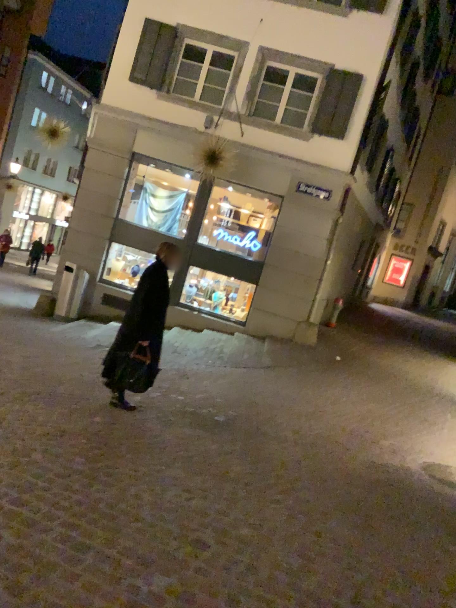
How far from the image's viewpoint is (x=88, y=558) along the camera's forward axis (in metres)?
2.23

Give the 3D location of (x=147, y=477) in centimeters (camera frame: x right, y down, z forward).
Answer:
(-50, 113, 319)

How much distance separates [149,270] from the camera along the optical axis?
4383mm

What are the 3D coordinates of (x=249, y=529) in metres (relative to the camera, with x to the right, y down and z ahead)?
(0.12, 1.29, 2.82)

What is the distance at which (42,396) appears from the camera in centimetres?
430

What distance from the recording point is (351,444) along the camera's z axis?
4.89 meters

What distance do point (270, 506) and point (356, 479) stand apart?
1112mm

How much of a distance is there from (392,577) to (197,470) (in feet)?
4.51

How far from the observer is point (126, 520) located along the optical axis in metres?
2.62

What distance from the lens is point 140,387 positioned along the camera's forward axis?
453 centimetres

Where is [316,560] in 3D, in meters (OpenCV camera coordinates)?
(0.47, 1.38, 2.67)

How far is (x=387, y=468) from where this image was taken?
4480mm

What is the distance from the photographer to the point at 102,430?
3.85 meters

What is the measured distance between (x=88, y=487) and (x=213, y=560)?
0.88 metres

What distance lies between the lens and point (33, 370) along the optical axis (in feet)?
16.2
